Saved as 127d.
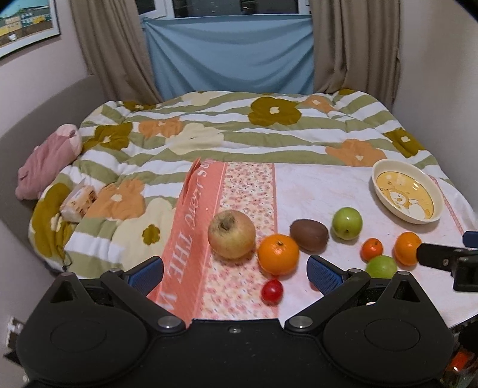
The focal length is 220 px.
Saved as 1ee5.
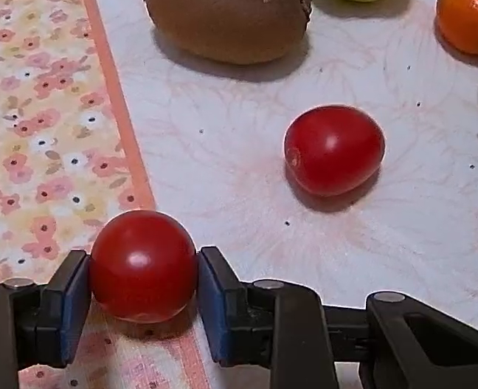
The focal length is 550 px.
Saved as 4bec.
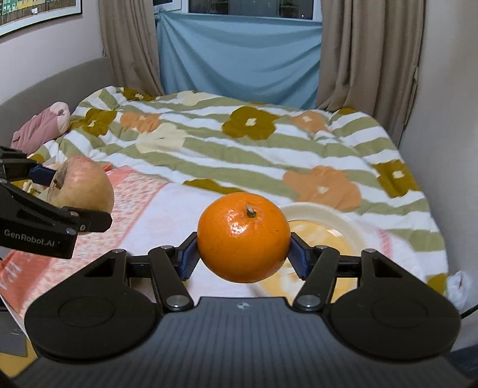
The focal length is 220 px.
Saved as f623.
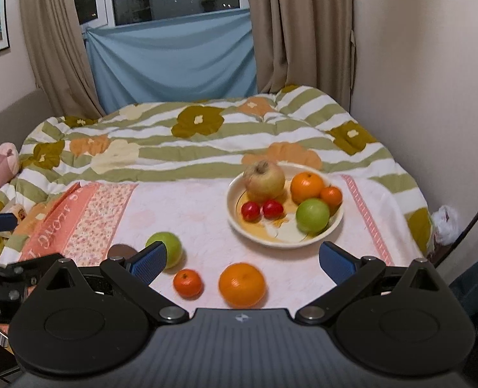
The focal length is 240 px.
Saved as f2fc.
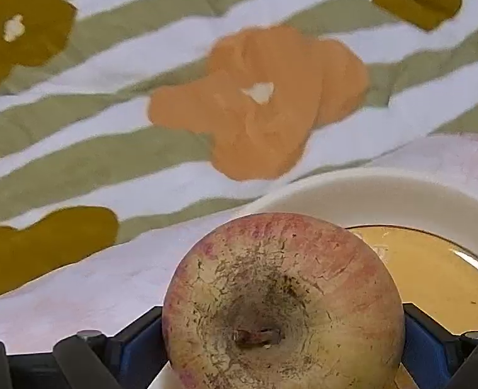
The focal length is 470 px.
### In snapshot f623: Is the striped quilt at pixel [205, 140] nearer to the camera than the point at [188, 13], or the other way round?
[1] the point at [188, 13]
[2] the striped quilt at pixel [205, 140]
2

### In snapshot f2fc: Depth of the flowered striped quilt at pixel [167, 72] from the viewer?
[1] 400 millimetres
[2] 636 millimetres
2

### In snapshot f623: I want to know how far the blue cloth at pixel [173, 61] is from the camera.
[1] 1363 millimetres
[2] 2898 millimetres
1

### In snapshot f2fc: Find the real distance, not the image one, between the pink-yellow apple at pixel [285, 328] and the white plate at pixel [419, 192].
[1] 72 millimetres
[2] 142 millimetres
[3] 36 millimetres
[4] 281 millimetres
2

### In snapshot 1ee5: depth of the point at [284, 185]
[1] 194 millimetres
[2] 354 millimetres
1

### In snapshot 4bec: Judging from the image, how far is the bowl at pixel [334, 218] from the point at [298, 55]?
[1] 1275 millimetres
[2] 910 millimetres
1

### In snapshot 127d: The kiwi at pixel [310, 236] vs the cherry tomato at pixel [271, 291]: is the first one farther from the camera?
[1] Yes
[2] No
1

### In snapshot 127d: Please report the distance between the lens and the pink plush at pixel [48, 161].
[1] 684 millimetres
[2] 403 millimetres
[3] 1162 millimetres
1

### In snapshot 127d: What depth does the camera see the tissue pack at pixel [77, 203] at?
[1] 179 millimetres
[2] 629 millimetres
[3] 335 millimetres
2

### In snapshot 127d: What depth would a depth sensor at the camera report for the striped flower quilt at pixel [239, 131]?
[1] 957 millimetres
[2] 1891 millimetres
1

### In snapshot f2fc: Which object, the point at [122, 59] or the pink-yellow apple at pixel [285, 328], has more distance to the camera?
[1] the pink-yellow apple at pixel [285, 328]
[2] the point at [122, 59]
2

